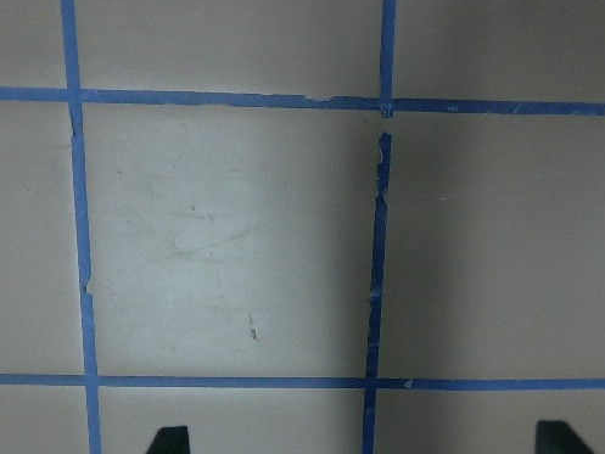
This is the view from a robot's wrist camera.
[INFO] depth of point 171,293: 47 cm.
[INFO] depth at point 329,444: 50 cm.
[INFO] point 49,268 / point 218,119 distance: 18 cm.
[INFO] camera depth of point 234,323: 48 cm.
[INFO] point 218,119 depth: 44 cm.
[INFO] depth reading for point 49,268: 46 cm.
[INFO] closer one (point 100,62, point 124,425): Point 100,62.
